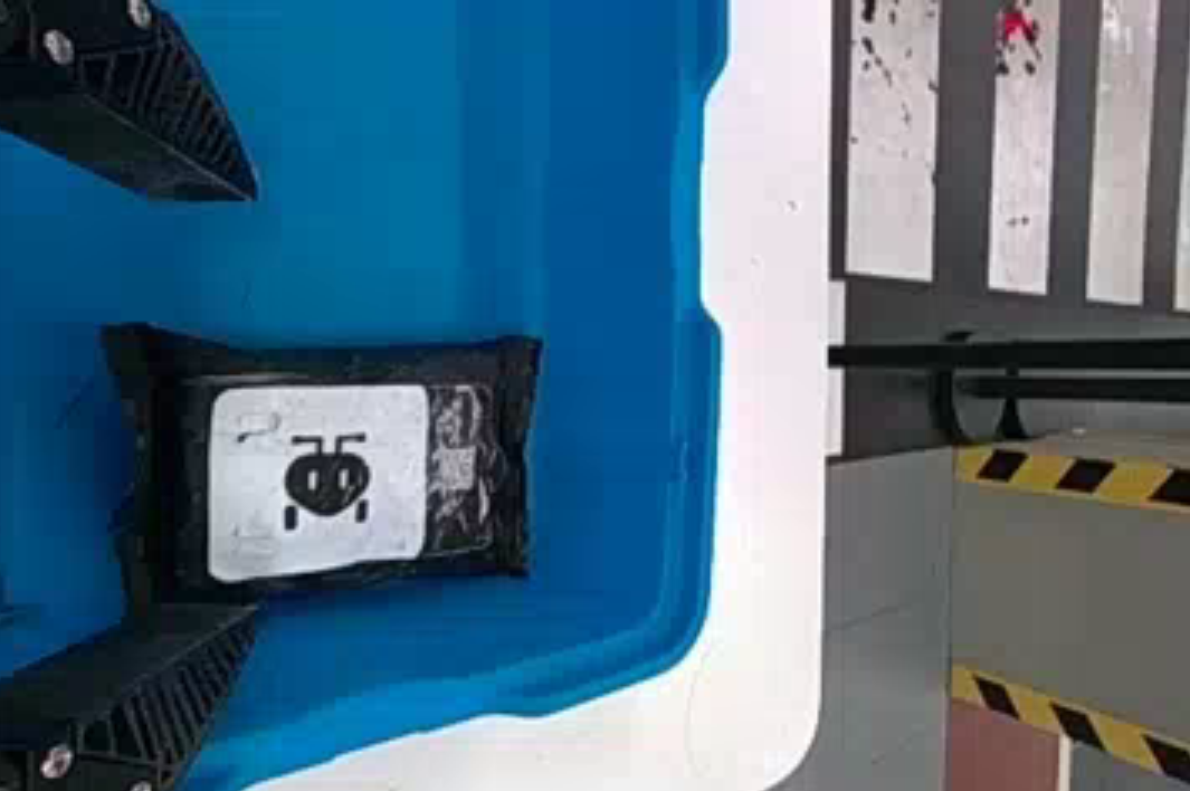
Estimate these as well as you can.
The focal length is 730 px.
Operator: Find the true width of the black packet.
(A) 0.069 m (B) 0.135 m
Robot: (A) 0.069 m
Operator: how long the black packet is?
(A) 0.065 m (B) 0.123 m (C) 0.034 m (D) 0.018 m
Robot: (B) 0.123 m
Operator: What's the distance from my viewpoint to the black packet?
(A) 0.057 m (B) 0.110 m (C) 0.210 m (D) 0.400 m
Robot: (C) 0.210 m
